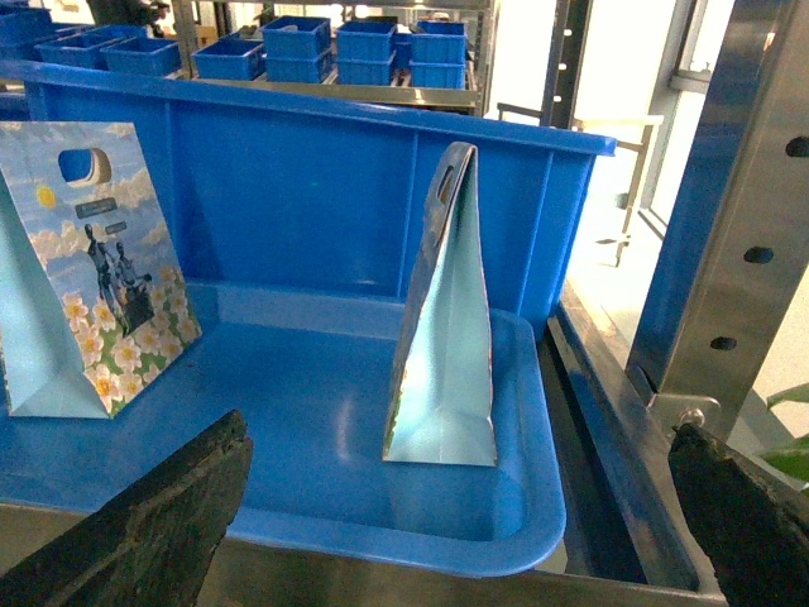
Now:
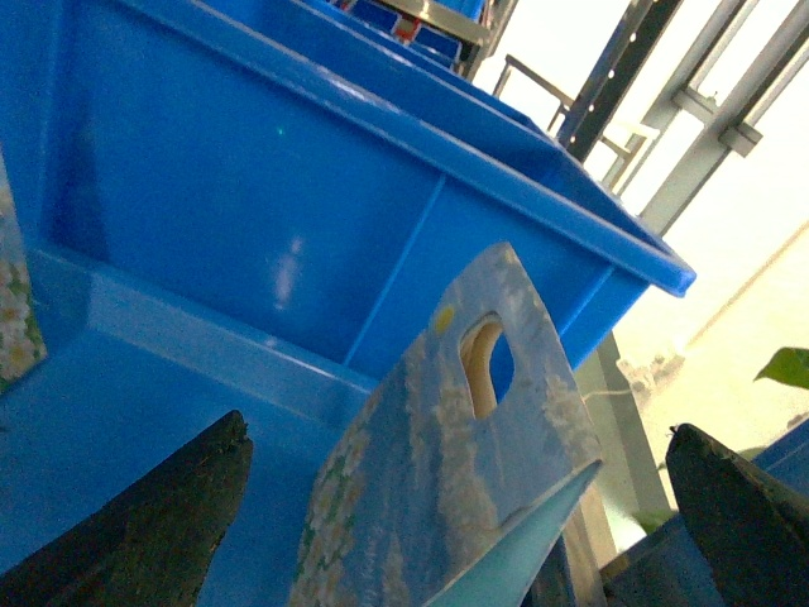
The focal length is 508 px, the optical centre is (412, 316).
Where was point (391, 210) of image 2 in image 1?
[391, 170]
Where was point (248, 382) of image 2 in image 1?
[335, 327]
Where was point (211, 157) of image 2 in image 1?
[272, 179]
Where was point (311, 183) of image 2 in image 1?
[336, 172]
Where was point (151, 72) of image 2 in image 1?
[225, 139]
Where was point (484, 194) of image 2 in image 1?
[446, 135]
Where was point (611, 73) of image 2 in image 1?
[562, 66]
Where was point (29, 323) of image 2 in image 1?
[189, 309]
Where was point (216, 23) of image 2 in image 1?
[255, 93]
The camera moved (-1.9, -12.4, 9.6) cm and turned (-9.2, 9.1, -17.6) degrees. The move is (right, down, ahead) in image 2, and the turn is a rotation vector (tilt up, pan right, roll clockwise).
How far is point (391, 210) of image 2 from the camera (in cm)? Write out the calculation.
In image 1: (391, 170)
Lens distortion: small
Without the rotation = (391, 170) rotated by (9.2, -9.1, 17.6) degrees = (368, 63)
Disparity in y = 63 - 210 = -147 px
Pixels from centre = 63 - 316 = -253 px
Depth = (focal length × move down - pixels from centre × move ahead) / disparity = (508 × (-12.4) - (-253) × 9.6) / (-147) = (-6299.2 - (-2428.8)) / (-147) = -3870.4 / (-147) = 26.3 cm
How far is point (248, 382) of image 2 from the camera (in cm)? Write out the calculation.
In image 1: (335, 327)
Lens distortion: small
Without the rotation = (335, 327) rotated by (9.2, -9.1, 17.6) degrees = (262, 207)
Disparity in y = 207 - 382 = -175 px
Pixels from centre = 207 - 316 = -109 px
Depth = (focal length × move down - pixels from centre × move ahead) / disparity = (508 × (-12.4) - (-109) × 9.6) / (-175) = (-6299.2 - (-1046.4)) / (-175) = -5252.8 / (-175) = 30.0 cm
